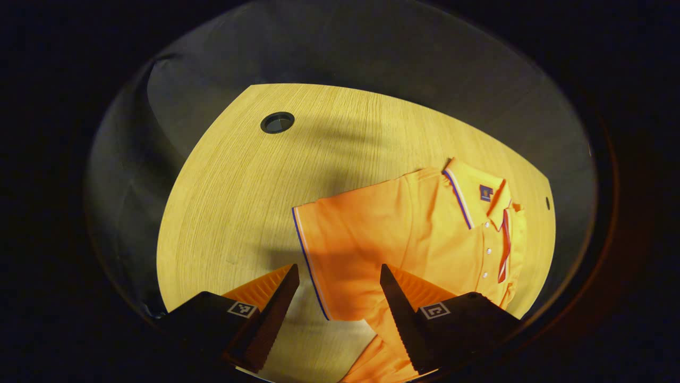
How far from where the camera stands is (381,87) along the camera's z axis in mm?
282

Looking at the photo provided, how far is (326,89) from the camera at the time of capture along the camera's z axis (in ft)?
0.95

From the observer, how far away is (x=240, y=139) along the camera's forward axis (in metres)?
0.23

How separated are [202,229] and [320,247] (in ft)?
0.54

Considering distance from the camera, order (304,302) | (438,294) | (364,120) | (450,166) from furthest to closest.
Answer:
(364,120), (450,166), (304,302), (438,294)

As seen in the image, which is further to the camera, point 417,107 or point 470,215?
point 417,107

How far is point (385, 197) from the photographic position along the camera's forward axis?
205 millimetres

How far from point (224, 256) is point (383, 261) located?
7.48 inches

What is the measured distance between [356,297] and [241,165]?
24.2 centimetres

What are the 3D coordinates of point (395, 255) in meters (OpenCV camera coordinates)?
(0.064, 0.078, 0.176)

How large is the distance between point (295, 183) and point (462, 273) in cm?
26.7

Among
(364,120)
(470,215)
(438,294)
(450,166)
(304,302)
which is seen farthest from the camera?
(364,120)

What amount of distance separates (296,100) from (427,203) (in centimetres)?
30.4

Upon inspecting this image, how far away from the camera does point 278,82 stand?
0.30m

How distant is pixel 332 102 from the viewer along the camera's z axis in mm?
273

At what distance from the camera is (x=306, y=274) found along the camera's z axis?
16.5 cm

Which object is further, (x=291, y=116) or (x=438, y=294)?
(x=291, y=116)

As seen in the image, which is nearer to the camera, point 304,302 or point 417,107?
point 304,302

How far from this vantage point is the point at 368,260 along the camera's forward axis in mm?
172

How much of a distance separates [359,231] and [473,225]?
17.7 centimetres

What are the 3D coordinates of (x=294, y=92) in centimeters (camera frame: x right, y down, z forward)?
(-9.5, -24.1, 28.4)

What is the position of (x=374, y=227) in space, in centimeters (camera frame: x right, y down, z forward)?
(3.9, 4.2, 18.9)

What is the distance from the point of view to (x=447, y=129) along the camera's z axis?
0.28 meters
